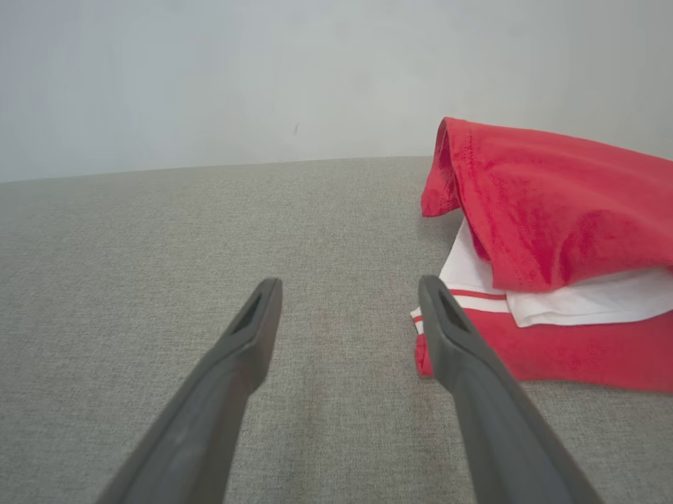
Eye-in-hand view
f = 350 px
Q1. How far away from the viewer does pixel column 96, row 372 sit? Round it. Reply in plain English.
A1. The camera is 18 cm from pixel column 96, row 372.

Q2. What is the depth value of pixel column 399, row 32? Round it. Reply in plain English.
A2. Depth: 47 cm.

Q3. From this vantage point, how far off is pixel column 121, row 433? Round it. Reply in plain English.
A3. It's 15 cm away.

